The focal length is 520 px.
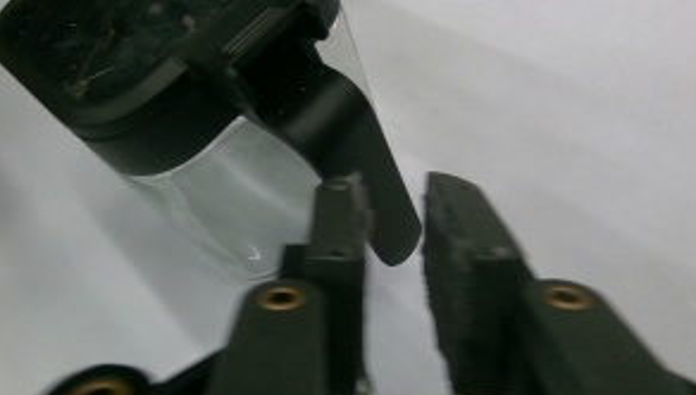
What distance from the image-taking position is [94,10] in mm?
122

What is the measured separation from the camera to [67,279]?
0.641ft

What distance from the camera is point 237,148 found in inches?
4.74

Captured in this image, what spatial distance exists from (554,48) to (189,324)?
0.539ft

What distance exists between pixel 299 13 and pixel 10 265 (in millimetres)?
176

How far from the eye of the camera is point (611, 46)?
0.613ft

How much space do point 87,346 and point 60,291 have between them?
0.028 meters

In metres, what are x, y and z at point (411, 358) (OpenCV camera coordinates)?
(0.018, 0.046, 0.148)

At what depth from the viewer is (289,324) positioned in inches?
2.54

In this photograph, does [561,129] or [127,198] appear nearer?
[561,129]

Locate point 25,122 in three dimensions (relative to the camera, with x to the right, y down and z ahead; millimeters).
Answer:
(-159, -37, 254)

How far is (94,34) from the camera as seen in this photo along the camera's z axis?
0.117 meters

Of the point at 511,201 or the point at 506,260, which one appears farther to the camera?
the point at 511,201

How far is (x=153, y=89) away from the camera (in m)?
0.102

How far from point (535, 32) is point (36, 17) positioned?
16.8cm

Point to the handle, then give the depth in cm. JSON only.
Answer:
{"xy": [349, 139], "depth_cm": 9.6}

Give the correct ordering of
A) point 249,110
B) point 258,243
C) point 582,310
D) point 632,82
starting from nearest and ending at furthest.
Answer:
point 582,310 → point 249,110 → point 258,243 → point 632,82

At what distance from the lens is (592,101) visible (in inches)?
6.96
